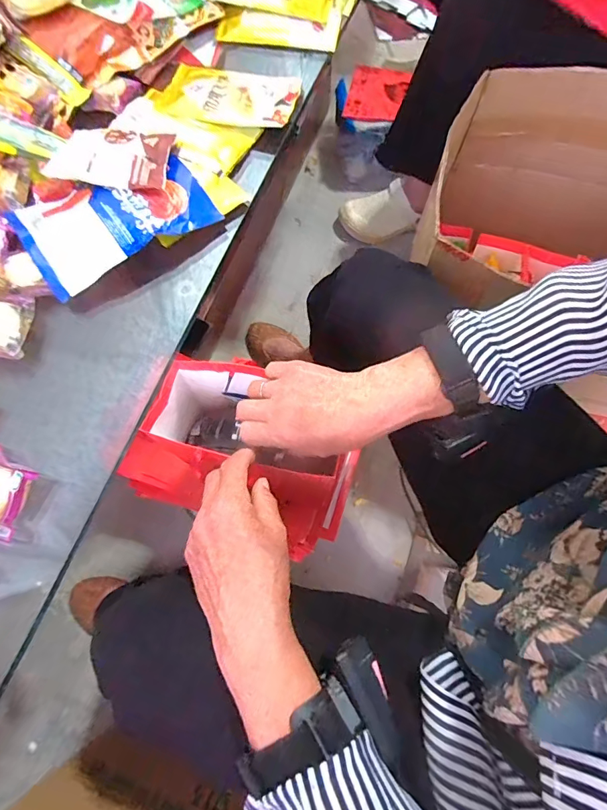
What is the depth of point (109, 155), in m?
0.416
